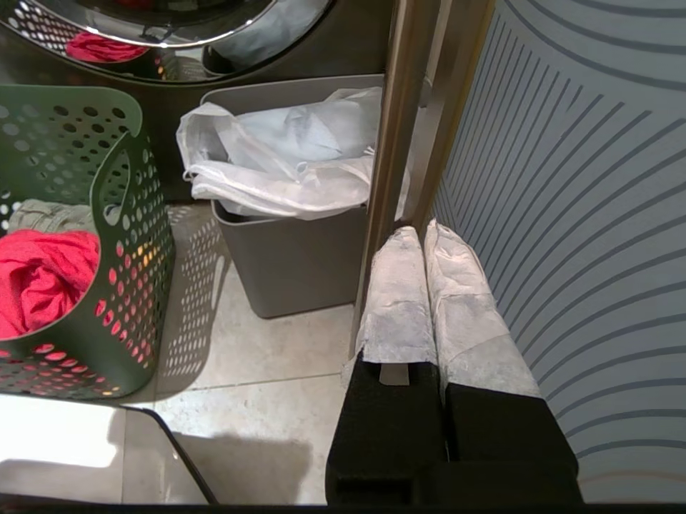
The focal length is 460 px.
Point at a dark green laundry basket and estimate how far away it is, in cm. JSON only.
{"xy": [47, 143], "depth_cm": 69.3}
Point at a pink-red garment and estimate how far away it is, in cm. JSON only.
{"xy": [91, 48], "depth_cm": 63.2}
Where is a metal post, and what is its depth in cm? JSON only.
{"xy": [390, 172], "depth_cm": 33.8}
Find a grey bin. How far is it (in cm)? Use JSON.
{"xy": [294, 255], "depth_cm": 64.3}
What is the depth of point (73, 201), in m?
0.78
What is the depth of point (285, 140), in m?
0.60
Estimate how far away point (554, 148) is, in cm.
26.8
